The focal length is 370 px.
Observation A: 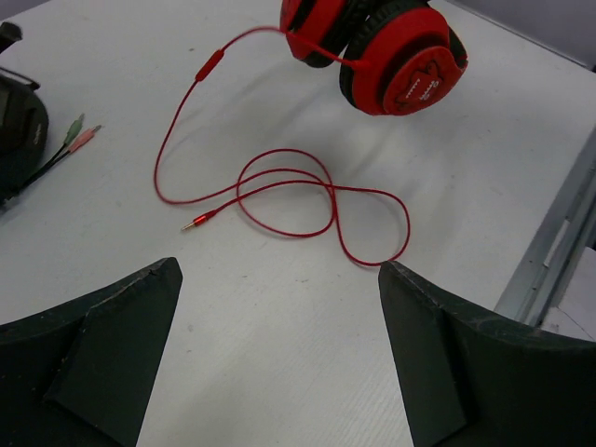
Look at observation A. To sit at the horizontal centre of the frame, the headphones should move left.
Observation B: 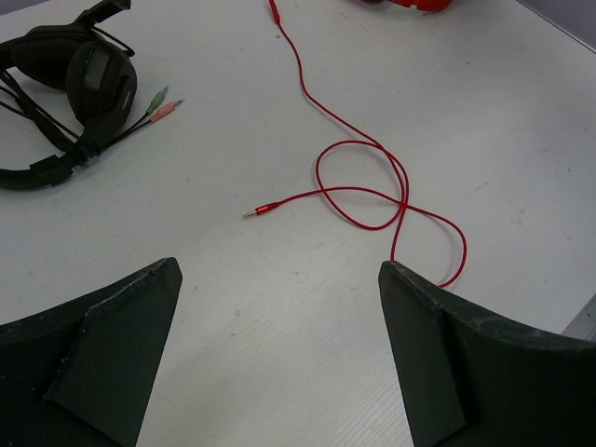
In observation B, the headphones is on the left.
